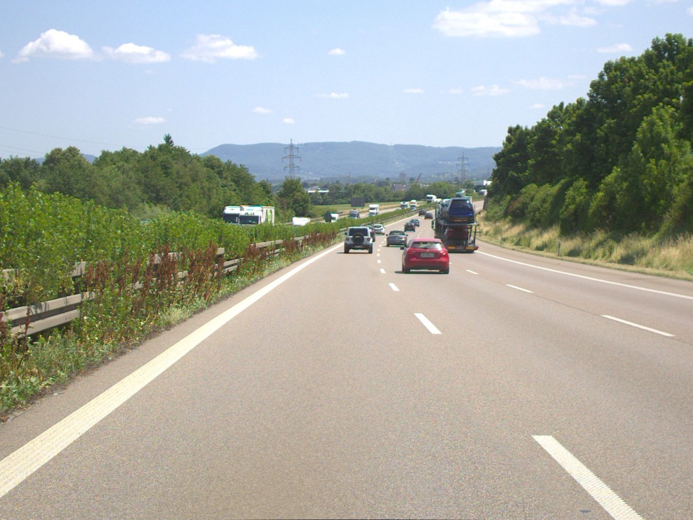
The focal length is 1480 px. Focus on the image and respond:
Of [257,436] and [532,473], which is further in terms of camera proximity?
[257,436]

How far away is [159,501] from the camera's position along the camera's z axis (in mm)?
8523

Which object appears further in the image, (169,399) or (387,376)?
(387,376)

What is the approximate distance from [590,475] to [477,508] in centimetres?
153

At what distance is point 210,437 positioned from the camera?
1117 centimetres

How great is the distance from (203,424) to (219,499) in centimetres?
339

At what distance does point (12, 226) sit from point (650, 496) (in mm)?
8837

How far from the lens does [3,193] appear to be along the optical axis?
617 inches

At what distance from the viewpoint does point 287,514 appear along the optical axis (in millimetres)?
8143

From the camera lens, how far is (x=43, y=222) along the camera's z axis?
16771mm

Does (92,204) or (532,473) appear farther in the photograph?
(92,204)

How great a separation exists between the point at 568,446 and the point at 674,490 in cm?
177

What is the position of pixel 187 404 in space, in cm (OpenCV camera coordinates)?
(-141, 128, 1320)

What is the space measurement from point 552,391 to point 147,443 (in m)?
5.20

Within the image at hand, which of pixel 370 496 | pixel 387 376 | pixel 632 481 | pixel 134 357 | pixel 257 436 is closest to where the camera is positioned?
pixel 370 496

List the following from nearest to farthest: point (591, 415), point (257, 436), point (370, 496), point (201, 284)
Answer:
point (370, 496) < point (257, 436) < point (591, 415) < point (201, 284)

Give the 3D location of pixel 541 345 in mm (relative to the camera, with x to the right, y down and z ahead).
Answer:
(2742, 1188, 20875)

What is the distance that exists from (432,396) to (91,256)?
19.1 ft

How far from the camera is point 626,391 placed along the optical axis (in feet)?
48.8

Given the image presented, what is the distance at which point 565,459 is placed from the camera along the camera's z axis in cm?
1015

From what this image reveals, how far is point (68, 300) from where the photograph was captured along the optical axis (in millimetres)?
17567

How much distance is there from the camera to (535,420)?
12505mm

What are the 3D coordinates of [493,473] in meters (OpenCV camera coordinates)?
(0.95, 1.37, 9.56)
